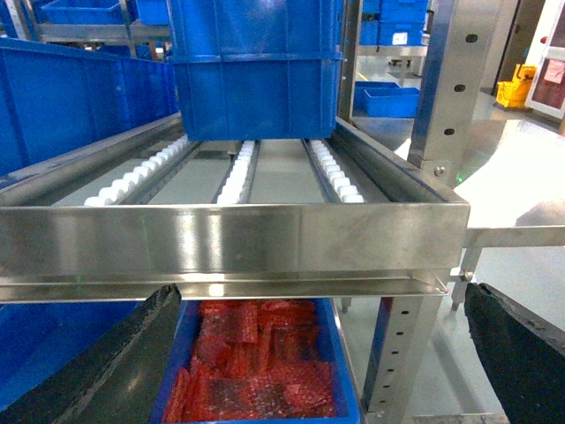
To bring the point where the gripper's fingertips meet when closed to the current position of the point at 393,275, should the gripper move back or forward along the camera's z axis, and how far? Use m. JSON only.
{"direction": "forward", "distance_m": 0.254}

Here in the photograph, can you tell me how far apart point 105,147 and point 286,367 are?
0.540 m

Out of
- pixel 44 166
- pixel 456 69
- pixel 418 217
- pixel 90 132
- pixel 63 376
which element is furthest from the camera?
pixel 90 132

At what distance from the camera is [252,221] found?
12.25 inches

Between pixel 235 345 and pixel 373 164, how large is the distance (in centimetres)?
50.6

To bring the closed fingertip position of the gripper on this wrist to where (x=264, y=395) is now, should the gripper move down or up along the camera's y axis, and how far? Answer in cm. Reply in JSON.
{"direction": "down", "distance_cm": 31.0}

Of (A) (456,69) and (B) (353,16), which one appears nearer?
(A) (456,69)

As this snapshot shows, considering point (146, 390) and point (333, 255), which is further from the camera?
point (333, 255)

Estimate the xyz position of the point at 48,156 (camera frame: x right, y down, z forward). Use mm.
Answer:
(-354, -93, 518)

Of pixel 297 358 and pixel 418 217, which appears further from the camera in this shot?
pixel 297 358

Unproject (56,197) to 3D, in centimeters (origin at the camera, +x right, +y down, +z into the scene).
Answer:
(-29.0, -2.9, 43.9)

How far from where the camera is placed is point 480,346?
0.094m

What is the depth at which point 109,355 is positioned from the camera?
0.231 ft

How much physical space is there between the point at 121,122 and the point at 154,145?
79mm

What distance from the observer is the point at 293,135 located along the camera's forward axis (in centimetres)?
75.9

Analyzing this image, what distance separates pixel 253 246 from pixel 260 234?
1.3cm

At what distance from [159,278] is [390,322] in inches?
15.32

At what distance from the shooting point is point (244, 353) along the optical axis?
2.539 feet

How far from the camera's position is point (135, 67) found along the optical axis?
817 millimetres

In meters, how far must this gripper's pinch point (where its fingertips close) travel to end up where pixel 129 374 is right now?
0.051

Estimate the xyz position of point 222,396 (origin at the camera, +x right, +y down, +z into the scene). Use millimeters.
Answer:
(-125, 326, 656)

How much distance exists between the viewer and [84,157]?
508 mm

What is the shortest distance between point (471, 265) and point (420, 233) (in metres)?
1.150

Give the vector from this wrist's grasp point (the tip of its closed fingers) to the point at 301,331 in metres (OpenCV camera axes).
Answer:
(0.021, 0.251, 0.771)

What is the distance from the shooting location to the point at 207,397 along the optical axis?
642 mm

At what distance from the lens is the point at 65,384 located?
2.51 inches

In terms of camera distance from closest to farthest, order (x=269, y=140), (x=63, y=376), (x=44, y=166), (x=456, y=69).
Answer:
(x=63, y=376), (x=456, y=69), (x=44, y=166), (x=269, y=140)
